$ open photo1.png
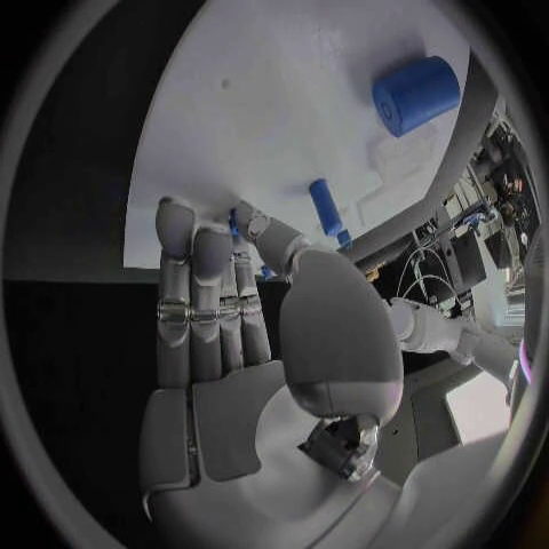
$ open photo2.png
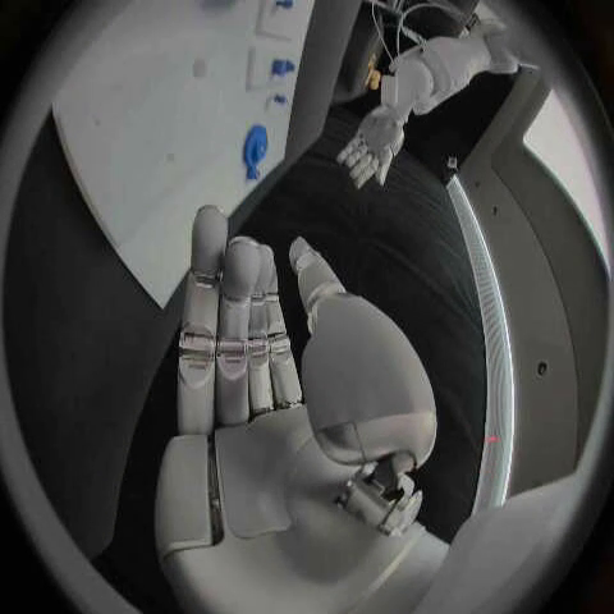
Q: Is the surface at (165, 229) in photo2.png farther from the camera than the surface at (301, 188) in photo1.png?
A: yep
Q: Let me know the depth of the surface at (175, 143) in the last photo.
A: 113 mm
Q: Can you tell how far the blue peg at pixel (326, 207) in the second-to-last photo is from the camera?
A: 112 mm
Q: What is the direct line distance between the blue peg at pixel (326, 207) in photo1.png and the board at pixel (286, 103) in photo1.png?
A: 67 mm
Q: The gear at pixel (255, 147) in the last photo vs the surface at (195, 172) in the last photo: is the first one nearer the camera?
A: nope
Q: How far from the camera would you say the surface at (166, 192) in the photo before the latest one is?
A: 89 mm
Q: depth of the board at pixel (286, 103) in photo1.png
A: 66 mm
